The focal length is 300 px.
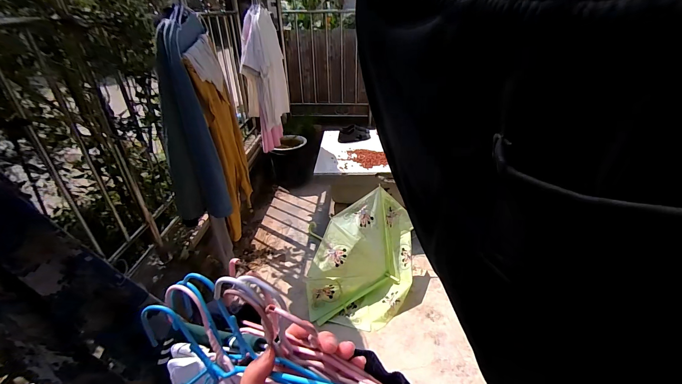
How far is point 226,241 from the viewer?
131.1cm

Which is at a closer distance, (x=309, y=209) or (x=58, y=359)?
(x=58, y=359)

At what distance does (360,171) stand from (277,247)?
2.630ft

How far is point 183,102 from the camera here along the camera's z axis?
1004 mm

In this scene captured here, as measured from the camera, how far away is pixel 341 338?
1.590 meters

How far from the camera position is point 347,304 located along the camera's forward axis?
1.699 m

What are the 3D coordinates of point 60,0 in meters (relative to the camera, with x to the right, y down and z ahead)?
(-0.955, -0.651, 1.029)

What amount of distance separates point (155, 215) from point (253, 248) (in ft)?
2.495

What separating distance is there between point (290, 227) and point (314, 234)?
0.224m

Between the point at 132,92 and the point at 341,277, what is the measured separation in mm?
1299

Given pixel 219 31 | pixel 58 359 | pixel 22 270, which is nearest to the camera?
pixel 22 270

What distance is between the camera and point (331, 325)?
1.602 metres

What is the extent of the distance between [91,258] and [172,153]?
0.719m

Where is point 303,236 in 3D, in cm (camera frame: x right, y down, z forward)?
(-28.0, 33.1, 224.1)

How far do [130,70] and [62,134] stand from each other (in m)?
1.166

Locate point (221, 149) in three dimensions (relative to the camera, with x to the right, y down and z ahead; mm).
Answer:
(-461, -163, 1161)

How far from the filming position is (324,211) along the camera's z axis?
96.27 inches

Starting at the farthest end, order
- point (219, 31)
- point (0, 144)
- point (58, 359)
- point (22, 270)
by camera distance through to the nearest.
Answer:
point (219, 31) > point (0, 144) > point (58, 359) > point (22, 270)

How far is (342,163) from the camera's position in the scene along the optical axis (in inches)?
81.37

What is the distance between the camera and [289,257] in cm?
207.0

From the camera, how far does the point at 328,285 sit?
67.68 inches

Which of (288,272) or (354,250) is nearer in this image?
(354,250)

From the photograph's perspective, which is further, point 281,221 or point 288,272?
point 281,221
